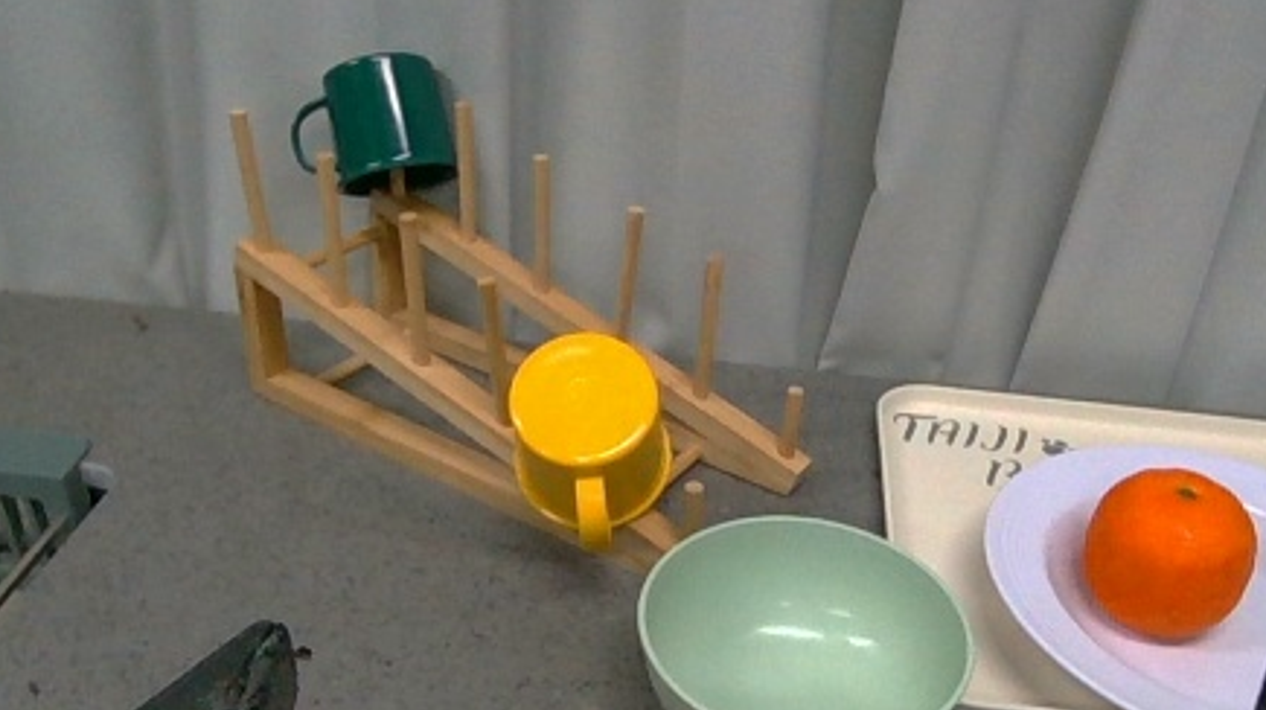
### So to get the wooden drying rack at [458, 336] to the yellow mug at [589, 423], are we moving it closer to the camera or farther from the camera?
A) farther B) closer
B

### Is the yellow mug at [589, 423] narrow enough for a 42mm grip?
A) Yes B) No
B

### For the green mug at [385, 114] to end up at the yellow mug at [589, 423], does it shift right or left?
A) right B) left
A

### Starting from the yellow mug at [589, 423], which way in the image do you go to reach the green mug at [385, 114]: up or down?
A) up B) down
A

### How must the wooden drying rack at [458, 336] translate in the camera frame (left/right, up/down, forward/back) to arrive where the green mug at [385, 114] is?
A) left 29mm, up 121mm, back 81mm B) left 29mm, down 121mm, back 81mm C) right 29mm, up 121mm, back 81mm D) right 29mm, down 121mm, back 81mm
A

